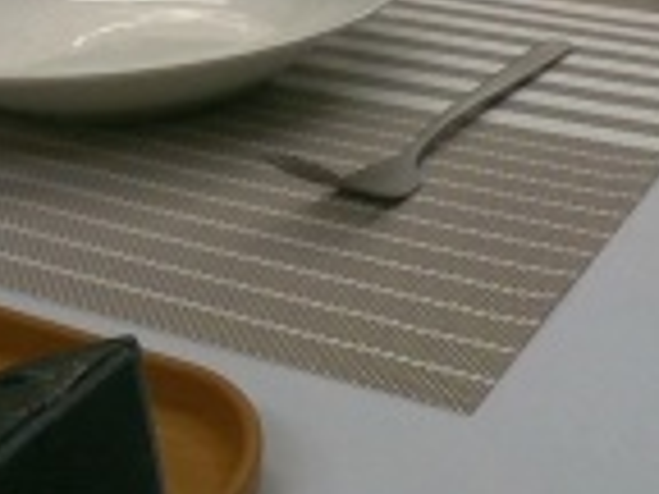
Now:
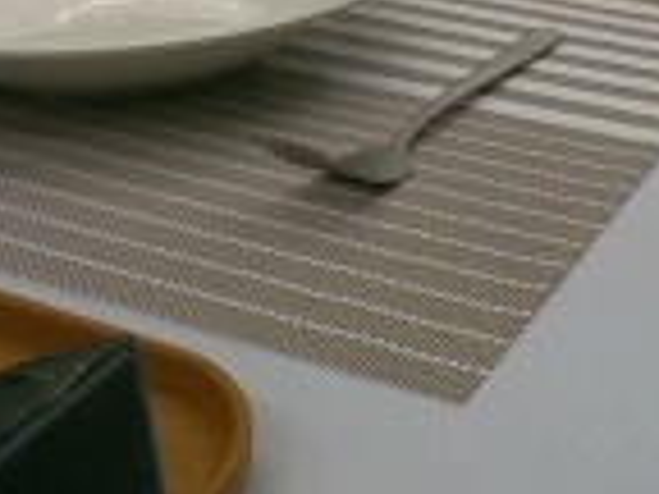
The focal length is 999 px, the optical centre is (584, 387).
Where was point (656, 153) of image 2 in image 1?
out of view
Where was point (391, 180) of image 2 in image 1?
[400, 194]
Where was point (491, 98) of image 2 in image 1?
[499, 111]
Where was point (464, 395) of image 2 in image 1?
[473, 404]
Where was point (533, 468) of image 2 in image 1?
[540, 475]
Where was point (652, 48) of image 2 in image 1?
[658, 56]
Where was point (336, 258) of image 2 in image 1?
[346, 272]
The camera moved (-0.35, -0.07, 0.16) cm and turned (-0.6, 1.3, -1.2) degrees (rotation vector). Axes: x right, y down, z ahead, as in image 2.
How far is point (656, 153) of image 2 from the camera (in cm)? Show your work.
Same point in image 1: out of view, so can't triangulate
Estimated depth ~ 32.9 cm
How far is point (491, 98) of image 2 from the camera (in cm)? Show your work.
Same point in image 1: (499, 111)
Lens distortion: small
With the camera's turn undone = (499, 111) rotated by (0.6, -1.3, 1.2) degrees = (482, 97)
Disparity in x = 482 - 491 = -9 px, too small to triangulate
Estimated depth ~ 36.2 cm
